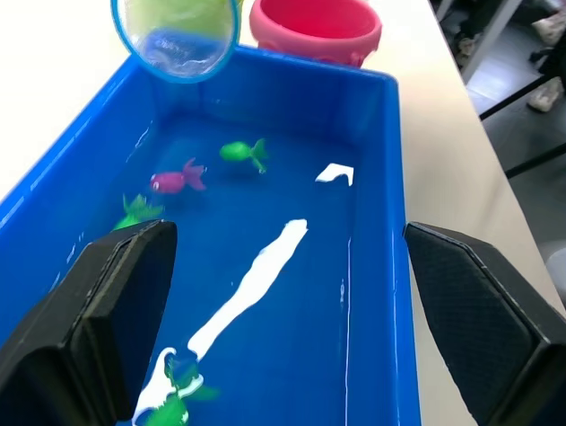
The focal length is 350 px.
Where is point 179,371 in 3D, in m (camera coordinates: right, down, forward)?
(-0.052, 0.080, 0.177)

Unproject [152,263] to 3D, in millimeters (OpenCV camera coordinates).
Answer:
(-28, 11, 76)

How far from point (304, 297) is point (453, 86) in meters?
0.367

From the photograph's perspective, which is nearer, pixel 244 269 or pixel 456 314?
pixel 456 314

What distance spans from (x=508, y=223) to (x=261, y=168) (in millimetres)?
220

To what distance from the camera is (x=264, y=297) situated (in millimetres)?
210

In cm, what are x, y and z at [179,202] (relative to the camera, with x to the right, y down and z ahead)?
(-7.1, -0.7, 24.2)

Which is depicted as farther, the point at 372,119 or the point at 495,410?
the point at 372,119

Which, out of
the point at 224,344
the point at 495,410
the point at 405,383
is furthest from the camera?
the point at 224,344

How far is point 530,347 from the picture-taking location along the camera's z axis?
0.056 metres

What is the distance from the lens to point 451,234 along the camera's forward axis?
3.21 inches

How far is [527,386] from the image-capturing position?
5.8 centimetres

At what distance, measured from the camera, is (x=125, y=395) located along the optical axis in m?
0.063

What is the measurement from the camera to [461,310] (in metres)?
0.072

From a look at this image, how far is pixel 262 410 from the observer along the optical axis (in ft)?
0.568

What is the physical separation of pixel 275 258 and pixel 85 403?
0.564 feet

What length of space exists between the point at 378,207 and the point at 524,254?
0.172m

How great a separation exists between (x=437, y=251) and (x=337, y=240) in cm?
16.1

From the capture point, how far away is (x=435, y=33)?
0.526 metres

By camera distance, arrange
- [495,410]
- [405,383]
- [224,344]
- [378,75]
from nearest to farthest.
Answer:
[495,410]
[405,383]
[224,344]
[378,75]

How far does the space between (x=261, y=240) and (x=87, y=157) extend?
0.380 ft

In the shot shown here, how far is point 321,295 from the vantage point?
0.710ft
